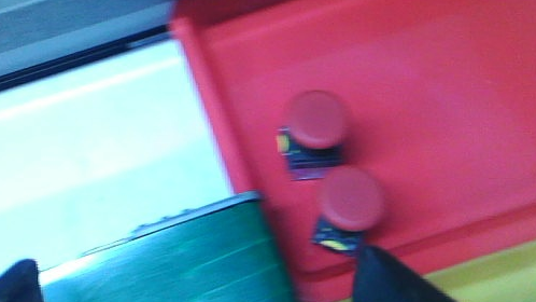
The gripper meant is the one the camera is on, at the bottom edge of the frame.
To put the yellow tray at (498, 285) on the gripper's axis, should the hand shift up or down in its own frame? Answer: down
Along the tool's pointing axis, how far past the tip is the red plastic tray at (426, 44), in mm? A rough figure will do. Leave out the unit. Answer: 313
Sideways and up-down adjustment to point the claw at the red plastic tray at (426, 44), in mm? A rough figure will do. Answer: right: 173 / up: 2
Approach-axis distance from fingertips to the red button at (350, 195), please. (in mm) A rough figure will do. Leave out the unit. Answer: 169
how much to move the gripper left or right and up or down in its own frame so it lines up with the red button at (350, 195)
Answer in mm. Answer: right: 83 / down: 57
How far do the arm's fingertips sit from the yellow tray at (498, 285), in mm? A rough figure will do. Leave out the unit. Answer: 299
